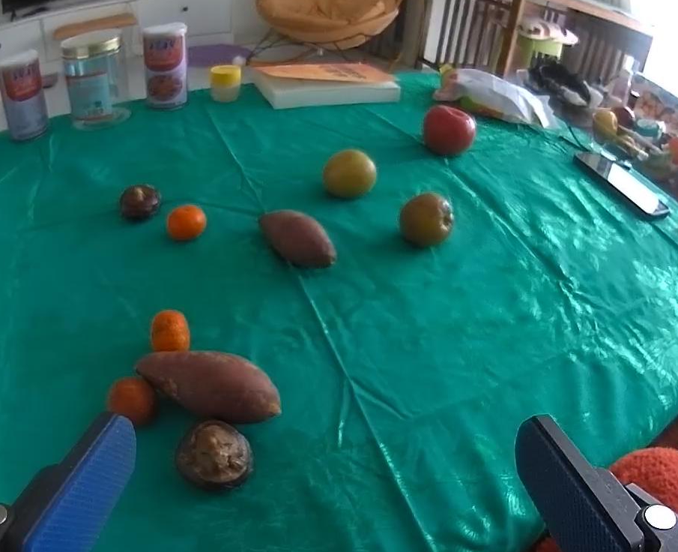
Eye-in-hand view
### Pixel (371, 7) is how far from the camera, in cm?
188.0 cm.

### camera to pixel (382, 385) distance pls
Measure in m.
0.305 m.

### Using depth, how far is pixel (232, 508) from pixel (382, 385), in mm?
128 mm.

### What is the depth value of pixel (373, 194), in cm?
48.3 cm.

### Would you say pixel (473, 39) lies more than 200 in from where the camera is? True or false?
False.

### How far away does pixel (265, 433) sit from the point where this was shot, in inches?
10.5 in.

